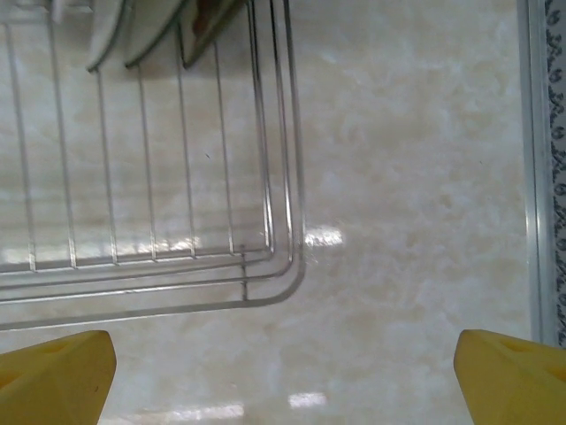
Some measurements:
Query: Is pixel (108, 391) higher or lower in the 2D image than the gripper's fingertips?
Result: lower
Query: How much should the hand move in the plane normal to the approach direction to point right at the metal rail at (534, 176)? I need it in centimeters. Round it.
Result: right by 24, down by 4
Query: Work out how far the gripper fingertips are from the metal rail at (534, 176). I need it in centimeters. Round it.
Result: 34
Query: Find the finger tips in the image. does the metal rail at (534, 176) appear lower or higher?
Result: higher
